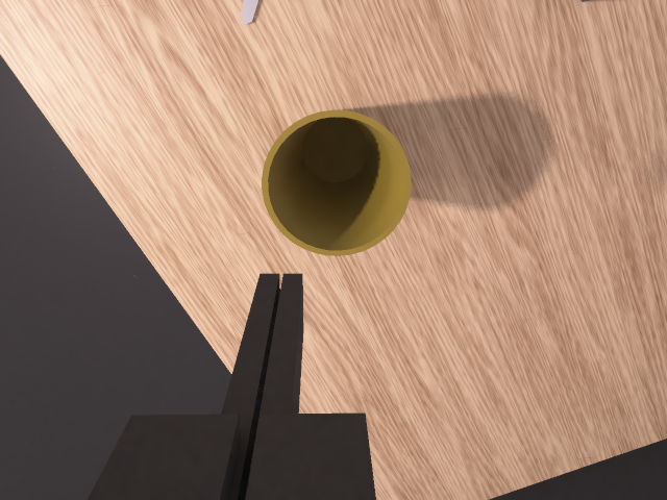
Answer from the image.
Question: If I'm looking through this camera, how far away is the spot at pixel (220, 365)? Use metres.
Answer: About 1.201 m from the camera.

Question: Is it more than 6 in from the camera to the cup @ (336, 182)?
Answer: Yes.

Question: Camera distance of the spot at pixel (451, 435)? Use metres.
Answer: About 0.408 m from the camera.

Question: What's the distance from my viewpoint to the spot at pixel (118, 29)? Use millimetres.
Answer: About 281 mm.

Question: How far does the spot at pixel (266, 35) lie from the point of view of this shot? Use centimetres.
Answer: Close to 28.3 cm.

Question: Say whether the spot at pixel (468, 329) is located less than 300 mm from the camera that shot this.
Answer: No.

